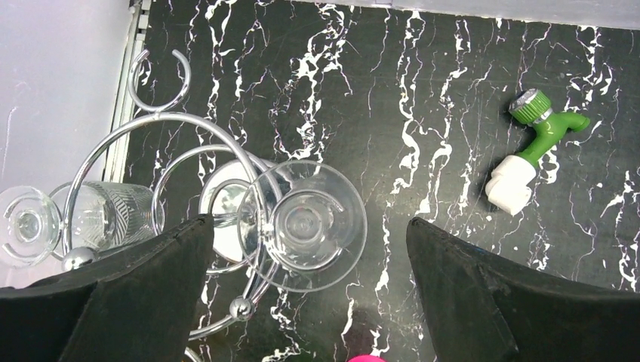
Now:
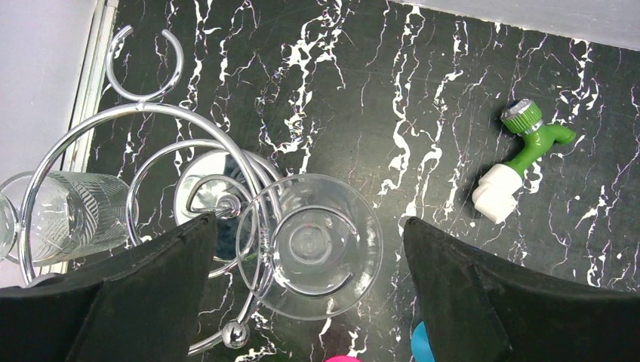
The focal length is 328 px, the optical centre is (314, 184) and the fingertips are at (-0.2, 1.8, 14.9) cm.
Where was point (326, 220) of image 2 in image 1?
[317, 203]
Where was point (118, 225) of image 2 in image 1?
[146, 228]
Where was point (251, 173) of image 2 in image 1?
[248, 163]
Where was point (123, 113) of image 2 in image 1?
[142, 123]
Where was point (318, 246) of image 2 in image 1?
[310, 227]
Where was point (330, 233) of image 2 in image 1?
[321, 214]
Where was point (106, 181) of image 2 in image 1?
[135, 189]
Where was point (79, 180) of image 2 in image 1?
[113, 188]
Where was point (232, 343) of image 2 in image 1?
[239, 316]
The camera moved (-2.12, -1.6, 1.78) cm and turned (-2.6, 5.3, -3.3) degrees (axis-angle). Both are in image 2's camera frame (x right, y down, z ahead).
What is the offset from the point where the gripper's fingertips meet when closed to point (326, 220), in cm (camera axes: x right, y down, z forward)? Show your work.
In image 1: (317, 203)
Lens distortion: small
Without the rotation = (317, 203) rotated by (2.6, -5.3, 3.3) degrees = (286, 187)
Parallax in x = 286 − 326 = -40 px
Pixels from centre = 286 − 314 = -28 px
Depth = (focal length × move right − pixels from centre × move ahead) / parallax = (328 × (-2.12) − (-28) × 1.78) / (-40) = (-695.36 − (-49.84)) / (-40) = -645.52 / (-40) = 16.1 cm
Right of the camera = (x − centre x) × depth / focal length = (326 − 314) × 16.1 / 328 = 0.6 cm
Down from the camera = (y − centre y) × depth / focal length = (220 − 184) × 16.1 / 328 = 1.8 cm
From the fingertips = (right, down, depth) − fingertips = (0.6, 1.8, 16.1) − (-0.2, 1.8, 14.9) = (0.8, 0.0, 1.2) cm
Between the fingers? maybe
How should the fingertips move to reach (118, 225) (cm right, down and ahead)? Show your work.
In image 1: (146, 228)
Lens distortion: small
Without the rotation = (146, 228) rotated by (2.6, -5.3, 3.3) degrees = (105, 204)
Parallax in y = 204 − 225 = -21 px
Pixels from centre = 204 − 184 = 20 px
Depth = (focal length × move down − pixels from centre × move ahead) / parallax = (328 × (-1.6) − 20 × 1.78) / (-21) = (-524.8 − 35.6) / (-21) = -560.4 / (-21) = 26.7 cm
Right of the camera ≈ -16.1 cm
Down from the camera ≈ 3.4 cm
From the fingertips = (right, down, depth) − fingertips = (-16.1, 3.4, 26.7) − (-0.2, 1.8, 14.9) = (-15.9, 1.6, 11.8) cm
Between the fingers? no
